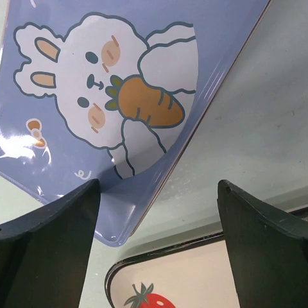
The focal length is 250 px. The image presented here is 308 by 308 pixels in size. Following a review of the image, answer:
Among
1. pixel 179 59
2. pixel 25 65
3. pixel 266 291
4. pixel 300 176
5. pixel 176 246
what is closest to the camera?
pixel 266 291

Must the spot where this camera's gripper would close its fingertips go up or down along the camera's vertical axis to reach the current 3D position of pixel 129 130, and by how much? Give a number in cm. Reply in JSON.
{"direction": "up", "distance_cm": 3.1}

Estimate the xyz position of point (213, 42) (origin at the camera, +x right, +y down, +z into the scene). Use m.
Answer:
(0.026, -0.048, 0.108)

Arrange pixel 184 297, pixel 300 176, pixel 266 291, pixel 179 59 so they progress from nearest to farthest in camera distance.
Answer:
pixel 266 291 < pixel 179 59 < pixel 300 176 < pixel 184 297

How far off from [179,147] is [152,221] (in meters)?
0.097

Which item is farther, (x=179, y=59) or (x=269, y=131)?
(x=269, y=131)

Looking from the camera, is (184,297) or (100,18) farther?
(184,297)

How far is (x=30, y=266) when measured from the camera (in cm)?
7.1

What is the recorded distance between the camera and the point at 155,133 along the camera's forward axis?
13.3cm

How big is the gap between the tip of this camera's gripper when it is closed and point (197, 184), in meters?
0.047

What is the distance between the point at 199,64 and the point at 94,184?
82 millimetres

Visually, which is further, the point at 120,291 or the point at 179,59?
the point at 120,291

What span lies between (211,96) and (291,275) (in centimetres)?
7.9

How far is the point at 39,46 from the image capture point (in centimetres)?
13.4

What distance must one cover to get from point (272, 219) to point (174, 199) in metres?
0.113

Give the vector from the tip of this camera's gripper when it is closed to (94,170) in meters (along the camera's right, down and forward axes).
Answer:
(-0.038, -0.008, 0.002)

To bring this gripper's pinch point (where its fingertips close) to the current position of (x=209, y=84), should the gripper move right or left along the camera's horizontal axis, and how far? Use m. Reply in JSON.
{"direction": "right", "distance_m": 0.023}

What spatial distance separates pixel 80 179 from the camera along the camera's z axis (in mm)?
156

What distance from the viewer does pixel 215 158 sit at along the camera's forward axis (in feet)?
0.572

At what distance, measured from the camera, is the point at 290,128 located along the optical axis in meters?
0.154

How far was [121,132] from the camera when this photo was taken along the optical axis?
0.138m

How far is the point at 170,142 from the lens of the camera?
133mm

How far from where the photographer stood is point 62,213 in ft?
0.308

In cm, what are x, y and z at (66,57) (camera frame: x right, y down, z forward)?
(-4.6, -5.0, 13.2)

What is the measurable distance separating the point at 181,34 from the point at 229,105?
0.065 m

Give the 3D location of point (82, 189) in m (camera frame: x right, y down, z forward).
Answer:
(-0.035, 0.017, 0.123)
